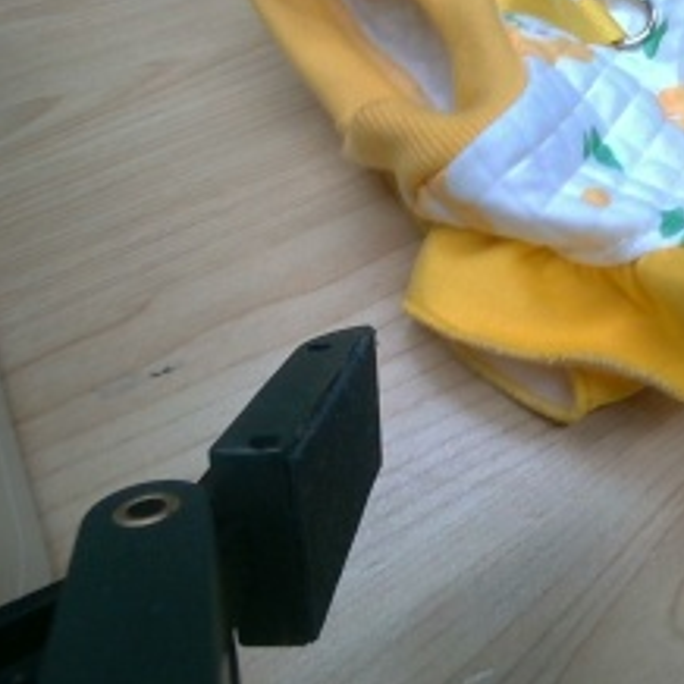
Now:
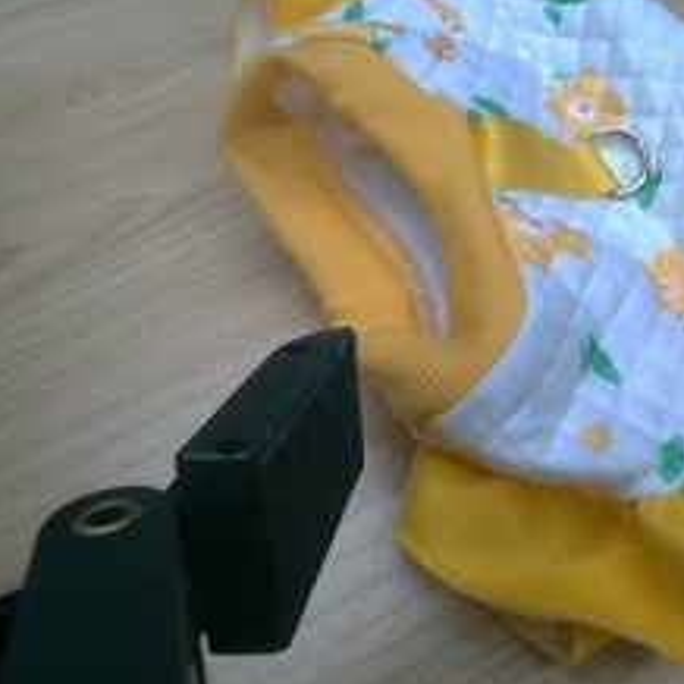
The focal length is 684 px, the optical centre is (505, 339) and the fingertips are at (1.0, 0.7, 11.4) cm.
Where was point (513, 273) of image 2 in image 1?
[516, 60]
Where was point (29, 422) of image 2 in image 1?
[61, 231]
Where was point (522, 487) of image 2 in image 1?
[526, 253]
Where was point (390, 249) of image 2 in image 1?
[403, 84]
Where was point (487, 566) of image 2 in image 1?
[488, 319]
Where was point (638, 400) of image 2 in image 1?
[640, 184]
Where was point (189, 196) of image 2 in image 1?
[217, 58]
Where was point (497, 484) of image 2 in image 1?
[501, 250]
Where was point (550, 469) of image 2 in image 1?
[551, 218]
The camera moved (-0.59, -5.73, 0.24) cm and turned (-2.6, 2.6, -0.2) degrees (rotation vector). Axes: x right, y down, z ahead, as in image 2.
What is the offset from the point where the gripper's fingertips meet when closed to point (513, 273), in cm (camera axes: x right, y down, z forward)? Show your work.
In image 1: (516, 60)
Lens distortion: small
Corrected for the turn = (516, 60) rotated by (2.6, -2.6, 0.2) degrees = (486, 23)
Parallax in y = 23 - 273 = -250 px
Pixels from centre = 23 - 339 = -316 px
Depth = (focal length · move down - pixels from centre · move ahead) / parallax = (684 · (-5.73) - (-316) · 0.24) / (-250) = (-3919.32 - (-75.84)) / (-250) = -3843.48 / (-250) = 15.4 cm
Right of the camera = (x - centre x) · depth / focal length = (513 - 505) · 15.4 / 684 = 0.2 cm
Down from the camera = (y - centre y) · depth / focal length = (273 - 339) · 15.4 / 684 = -1.5 cm
From the fingertips = (right, down, depth) - fingertips = (0.2, -1.5, 15.4) - (1.0, 0.7, 11.4) = (-0.8, -2.2, 4.0) cm
Would closing now pinch that exact spot? no
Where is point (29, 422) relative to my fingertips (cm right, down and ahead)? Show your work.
In image 1: (61, 231)
Lens distortion: small
Corrected for the turn = (61, 231) rotated by (2.6, -2.6, 0.2) degrees = (12, 193)
Parallax in y = 193 - 422 = -229 px
Pixels from centre = 193 - 339 = -146 px
Depth = (focal length · move down - pixels from centre · move ahead) / parallax = (684 · (-5.73) - (-146) · 0.24) / (-229) = (-3919.32 - (-35.04)) / (-229) = -3884.28 / (-229) = 17.0 cm
Right of the camera = (x - centre x) · depth / focal length = (29 - 505) · 17.0 / 684 = -11.8 cm
Down from the camera = (y - centre y) · depth / focal length = (422 - 339) · 17.0 / 684 = 2.1 cm
From the fingertips = (right, down, depth) - fingertips = (-11.8, 2.1, 17.0) - (1.0, 0.7, 11.4) = (-12.8, 1.4, 5.6) cm
Would closing now pinch that exact spot? no
